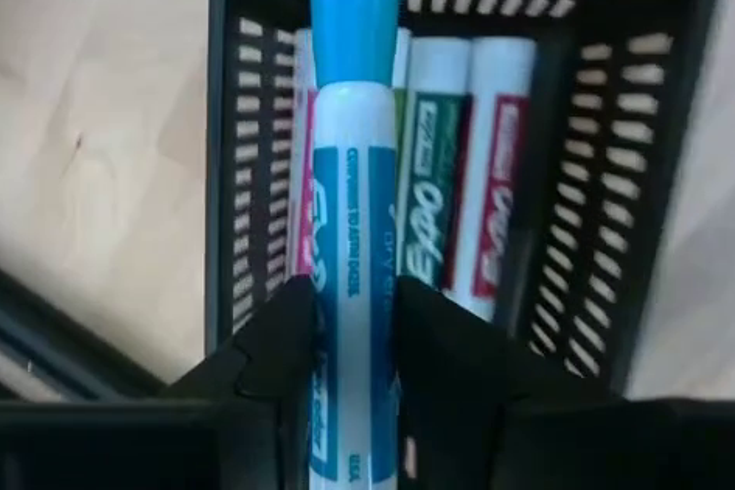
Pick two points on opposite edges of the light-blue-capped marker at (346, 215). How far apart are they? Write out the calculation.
Actual size ≈ 1.6 cm
Opposite edges: (312, 215), (393, 215)
Apparent size = 393 - 312 = 81 px
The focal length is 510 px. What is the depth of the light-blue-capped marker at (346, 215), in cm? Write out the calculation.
Depth = focal length * actual size / apparent size = 510 * 1.6 / 81 = 10.1 cm
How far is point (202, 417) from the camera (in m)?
0.035
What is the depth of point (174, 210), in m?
0.200
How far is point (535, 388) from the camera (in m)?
0.061
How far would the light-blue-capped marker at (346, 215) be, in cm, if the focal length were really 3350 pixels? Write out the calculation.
Depth = focal length * actual size / apparent size = 3350 * 1.6 / 81 = 66.2 cm
